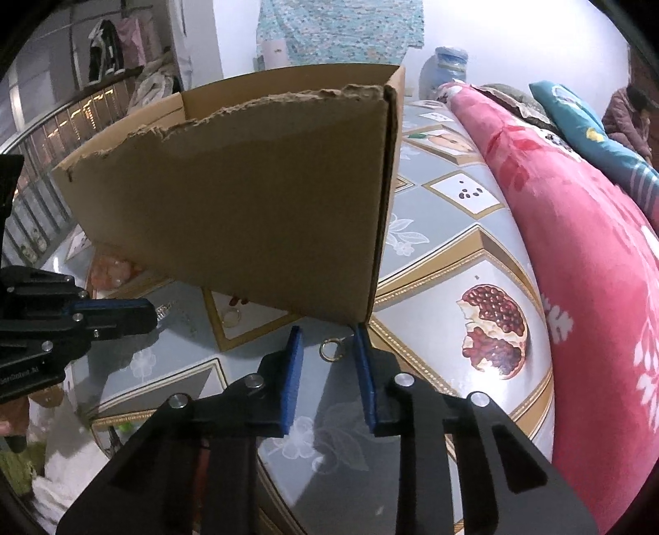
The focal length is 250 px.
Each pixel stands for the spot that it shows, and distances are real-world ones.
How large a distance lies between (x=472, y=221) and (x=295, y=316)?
0.157 m

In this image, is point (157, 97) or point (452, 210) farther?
point (157, 97)

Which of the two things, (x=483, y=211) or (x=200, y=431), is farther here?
(x=483, y=211)

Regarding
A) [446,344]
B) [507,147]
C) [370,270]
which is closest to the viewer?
[370,270]

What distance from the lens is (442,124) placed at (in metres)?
0.350

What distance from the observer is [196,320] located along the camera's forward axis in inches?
5.57

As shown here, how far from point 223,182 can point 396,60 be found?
2.173 meters

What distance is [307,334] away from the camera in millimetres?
133

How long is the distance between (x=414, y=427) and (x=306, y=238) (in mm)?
72

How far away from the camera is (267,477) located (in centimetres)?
8.3

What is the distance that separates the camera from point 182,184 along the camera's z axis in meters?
0.085

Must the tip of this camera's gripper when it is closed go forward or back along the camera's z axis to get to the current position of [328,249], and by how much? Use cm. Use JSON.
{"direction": "back", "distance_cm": 3.6}

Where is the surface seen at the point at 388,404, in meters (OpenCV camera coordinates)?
(0.019, 0.042, 0.071)

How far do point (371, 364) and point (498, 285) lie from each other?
0.112 m

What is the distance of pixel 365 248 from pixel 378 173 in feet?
0.099

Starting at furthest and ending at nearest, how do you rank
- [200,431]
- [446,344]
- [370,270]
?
1. [446,344]
2. [370,270]
3. [200,431]

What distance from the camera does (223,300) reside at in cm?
15.0

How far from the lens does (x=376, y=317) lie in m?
0.137

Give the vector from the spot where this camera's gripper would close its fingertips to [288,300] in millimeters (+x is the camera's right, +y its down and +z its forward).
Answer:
(-22, -22, 3)

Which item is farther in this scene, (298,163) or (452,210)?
(452,210)

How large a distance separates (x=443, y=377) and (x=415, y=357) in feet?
0.060

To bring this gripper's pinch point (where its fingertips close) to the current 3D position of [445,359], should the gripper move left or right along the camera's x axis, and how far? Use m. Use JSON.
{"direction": "right", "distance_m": 0.060}

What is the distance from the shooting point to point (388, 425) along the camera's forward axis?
6.4 centimetres

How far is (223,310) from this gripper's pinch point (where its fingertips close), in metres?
0.068

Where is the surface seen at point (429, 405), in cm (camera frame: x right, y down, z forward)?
(3.1, 4.1, 6.5)

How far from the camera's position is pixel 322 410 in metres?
0.106

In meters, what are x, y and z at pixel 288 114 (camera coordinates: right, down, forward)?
(-0.010, -0.041, 0.057)
